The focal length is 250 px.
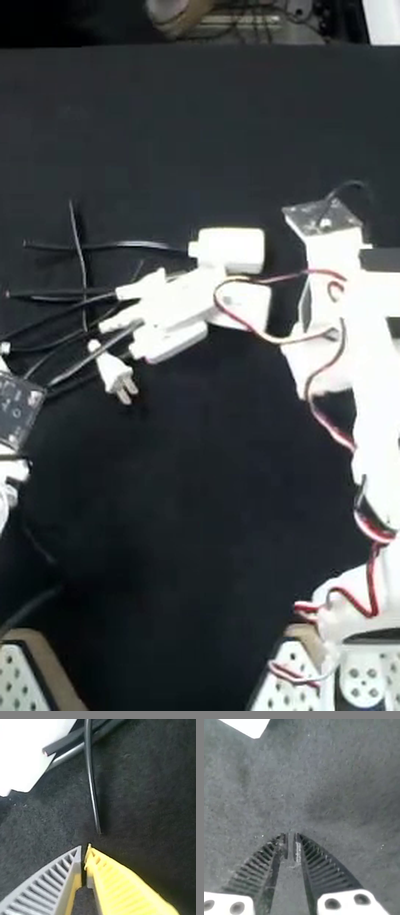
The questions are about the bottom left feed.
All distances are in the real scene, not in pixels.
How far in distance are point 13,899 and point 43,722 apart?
0.075 m

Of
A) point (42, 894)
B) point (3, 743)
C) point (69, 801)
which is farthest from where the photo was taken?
point (69, 801)

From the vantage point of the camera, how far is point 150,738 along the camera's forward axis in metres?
0.126

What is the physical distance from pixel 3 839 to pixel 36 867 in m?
0.026

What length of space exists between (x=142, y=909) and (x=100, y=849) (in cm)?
4.8

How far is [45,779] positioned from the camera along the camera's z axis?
0.452 feet

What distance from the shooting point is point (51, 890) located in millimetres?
95

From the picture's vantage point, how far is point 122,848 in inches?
5.00

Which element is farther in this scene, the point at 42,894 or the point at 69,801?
the point at 69,801

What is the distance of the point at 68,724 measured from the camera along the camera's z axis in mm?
119

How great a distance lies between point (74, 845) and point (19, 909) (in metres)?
0.052

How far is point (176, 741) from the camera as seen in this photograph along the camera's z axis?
0.123 meters

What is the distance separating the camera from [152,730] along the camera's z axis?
0.412 feet

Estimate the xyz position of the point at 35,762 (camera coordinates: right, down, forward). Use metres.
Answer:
(-0.029, -0.026, 0.120)

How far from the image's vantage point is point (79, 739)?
4.97 inches

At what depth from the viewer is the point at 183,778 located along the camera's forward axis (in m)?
0.121

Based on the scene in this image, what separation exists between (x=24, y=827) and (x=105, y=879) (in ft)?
0.199

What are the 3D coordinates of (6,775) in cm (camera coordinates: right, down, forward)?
(-4.3, -1.9, 11.9)

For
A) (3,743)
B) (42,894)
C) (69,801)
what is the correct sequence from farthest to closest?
(69,801) > (3,743) > (42,894)

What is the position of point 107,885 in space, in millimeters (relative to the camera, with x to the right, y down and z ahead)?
(4, 27, 99)

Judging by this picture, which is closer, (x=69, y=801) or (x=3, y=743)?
(x=3, y=743)
